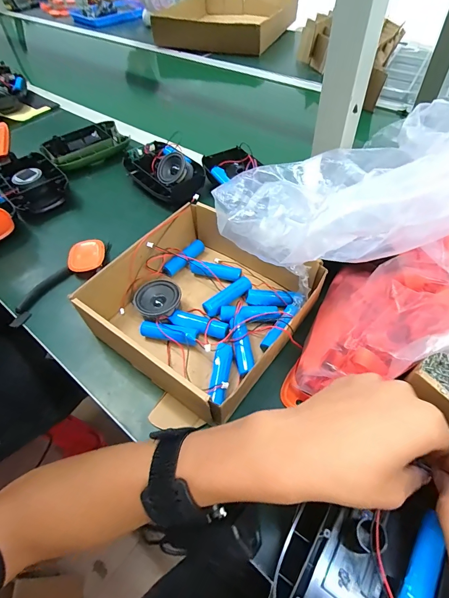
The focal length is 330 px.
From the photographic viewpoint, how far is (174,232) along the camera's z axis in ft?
1.445

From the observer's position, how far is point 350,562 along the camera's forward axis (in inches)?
9.81

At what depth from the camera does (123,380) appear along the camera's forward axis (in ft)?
1.220

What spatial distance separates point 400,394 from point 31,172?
65.4 centimetres

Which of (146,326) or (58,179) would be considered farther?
(58,179)

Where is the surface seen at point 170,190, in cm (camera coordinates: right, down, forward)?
(-8.5, -17.2, 52.8)

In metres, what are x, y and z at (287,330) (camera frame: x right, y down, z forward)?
(0.062, 0.031, 0.328)

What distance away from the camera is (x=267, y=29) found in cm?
102.5

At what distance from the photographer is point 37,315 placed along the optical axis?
43.1 centimetres

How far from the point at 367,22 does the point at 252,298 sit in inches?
11.90

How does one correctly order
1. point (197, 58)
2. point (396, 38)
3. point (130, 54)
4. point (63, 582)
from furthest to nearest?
1. point (130, 54)
2. point (197, 58)
3. point (396, 38)
4. point (63, 582)

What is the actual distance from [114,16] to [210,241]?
1596mm

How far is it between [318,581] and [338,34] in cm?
49.5

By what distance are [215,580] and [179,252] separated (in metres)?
0.411

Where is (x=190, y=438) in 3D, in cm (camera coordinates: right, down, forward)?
(-2.5, 10.0, 23.9)

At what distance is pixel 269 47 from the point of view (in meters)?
1.066

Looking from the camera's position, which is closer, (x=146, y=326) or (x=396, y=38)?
(x=146, y=326)

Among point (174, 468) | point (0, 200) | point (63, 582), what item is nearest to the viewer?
point (174, 468)

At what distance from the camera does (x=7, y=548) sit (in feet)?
0.765

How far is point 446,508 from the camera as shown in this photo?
217 mm

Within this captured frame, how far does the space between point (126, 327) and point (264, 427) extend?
24.8cm

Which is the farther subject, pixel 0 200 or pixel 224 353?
pixel 0 200

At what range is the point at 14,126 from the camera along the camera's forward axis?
0.788 metres
